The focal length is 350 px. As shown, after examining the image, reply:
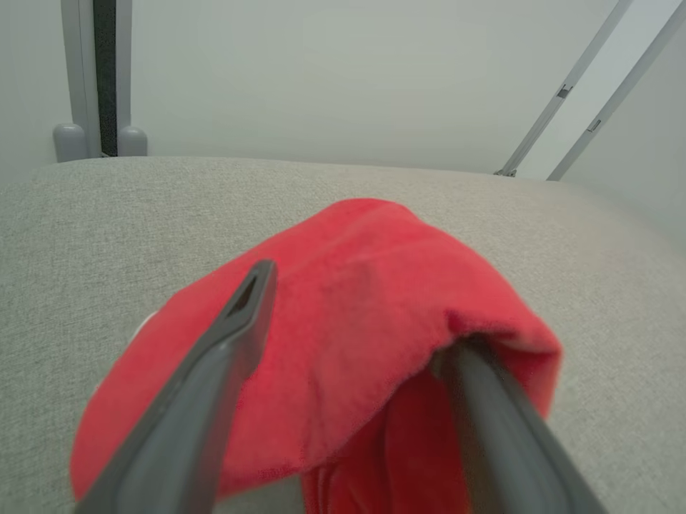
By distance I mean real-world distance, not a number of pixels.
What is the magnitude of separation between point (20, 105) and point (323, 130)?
462 millimetres

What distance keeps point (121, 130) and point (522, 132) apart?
1.011m

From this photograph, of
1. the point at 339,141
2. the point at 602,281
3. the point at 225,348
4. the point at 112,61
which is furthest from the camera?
the point at 339,141

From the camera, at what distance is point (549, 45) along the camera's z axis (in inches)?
31.18

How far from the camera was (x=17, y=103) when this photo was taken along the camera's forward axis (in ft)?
1.409

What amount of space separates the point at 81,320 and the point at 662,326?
0.498 meters

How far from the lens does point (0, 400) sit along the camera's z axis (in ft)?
0.483

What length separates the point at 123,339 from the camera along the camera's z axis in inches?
6.86

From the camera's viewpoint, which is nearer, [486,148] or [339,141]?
[339,141]

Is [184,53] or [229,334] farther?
[184,53]

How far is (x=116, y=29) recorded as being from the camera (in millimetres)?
431

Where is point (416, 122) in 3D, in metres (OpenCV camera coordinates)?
(0.168, -0.309, 0.788)

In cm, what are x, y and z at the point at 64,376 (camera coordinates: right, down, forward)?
(-12.8, 5.5, 15.7)

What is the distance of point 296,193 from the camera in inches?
12.71

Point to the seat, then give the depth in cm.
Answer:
(70, 235), 22.0 cm

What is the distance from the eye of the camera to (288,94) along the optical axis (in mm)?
601

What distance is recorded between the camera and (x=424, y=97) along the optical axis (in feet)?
2.428

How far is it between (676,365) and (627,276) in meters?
0.129
